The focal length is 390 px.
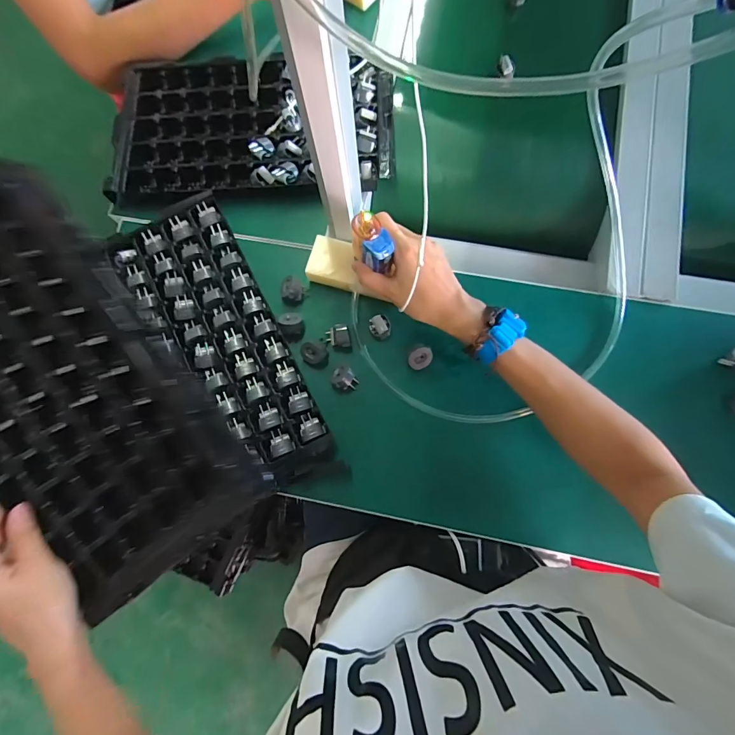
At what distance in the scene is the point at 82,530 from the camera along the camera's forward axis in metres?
0.338

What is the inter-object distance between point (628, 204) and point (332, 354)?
1.365 feet

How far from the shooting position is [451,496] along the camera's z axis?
43.2cm

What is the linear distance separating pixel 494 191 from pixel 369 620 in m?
0.503

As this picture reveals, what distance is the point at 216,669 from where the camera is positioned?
3.522ft

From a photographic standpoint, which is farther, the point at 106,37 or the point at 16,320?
the point at 106,37

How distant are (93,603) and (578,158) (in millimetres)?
689

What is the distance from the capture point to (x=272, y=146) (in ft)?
1.631

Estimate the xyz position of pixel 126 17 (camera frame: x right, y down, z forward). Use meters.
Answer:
(-0.329, -0.478, 0.539)

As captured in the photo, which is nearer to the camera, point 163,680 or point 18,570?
point 18,570

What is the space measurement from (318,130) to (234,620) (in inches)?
49.68

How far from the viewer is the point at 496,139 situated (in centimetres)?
52.1

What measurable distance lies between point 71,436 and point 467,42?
2.247 ft

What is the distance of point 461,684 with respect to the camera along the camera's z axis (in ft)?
0.768

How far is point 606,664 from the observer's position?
0.238m

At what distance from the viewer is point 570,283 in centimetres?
50.6

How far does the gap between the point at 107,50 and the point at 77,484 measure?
22.62 inches

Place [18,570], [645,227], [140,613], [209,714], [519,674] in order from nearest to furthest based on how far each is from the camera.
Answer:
1. [519,674]
2. [18,570]
3. [645,227]
4. [209,714]
5. [140,613]

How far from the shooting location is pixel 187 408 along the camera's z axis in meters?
0.308

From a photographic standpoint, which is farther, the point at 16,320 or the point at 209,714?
the point at 209,714

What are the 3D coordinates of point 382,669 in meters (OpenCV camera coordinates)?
(0.010, 0.200, 0.262)

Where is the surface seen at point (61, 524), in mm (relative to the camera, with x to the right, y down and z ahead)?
(-263, 135, 339)

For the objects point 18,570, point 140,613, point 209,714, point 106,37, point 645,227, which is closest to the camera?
point 18,570
